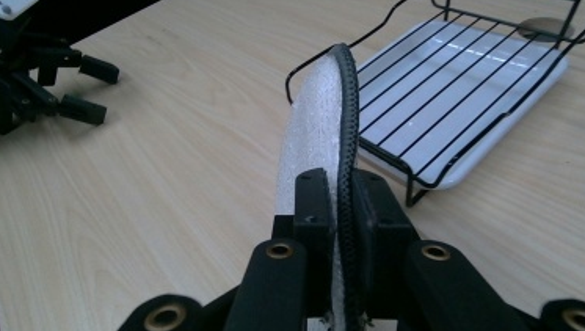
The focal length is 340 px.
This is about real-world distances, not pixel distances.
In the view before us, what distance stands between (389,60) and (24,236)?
369 mm

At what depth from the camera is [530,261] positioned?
0.19 m

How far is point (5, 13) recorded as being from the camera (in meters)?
0.33

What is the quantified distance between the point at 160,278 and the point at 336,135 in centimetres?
18.8

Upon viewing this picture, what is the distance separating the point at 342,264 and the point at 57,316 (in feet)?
0.81

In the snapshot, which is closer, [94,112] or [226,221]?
[226,221]

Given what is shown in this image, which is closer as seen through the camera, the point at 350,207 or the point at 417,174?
the point at 350,207

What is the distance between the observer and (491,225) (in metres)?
0.21

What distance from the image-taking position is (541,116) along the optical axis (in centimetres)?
26.1

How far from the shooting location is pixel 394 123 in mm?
282

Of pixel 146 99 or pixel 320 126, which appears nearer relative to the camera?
pixel 320 126

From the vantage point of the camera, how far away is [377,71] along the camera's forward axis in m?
0.33

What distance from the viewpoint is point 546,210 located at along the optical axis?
0.21 m

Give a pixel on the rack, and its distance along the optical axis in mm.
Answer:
(472, 76), 291 mm

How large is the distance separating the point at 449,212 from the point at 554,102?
0.14 metres

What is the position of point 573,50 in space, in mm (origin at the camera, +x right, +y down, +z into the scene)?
(257, -105, 303)

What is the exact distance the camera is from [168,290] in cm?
23.3

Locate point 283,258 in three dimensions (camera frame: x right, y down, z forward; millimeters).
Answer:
(-2, 18, 67)
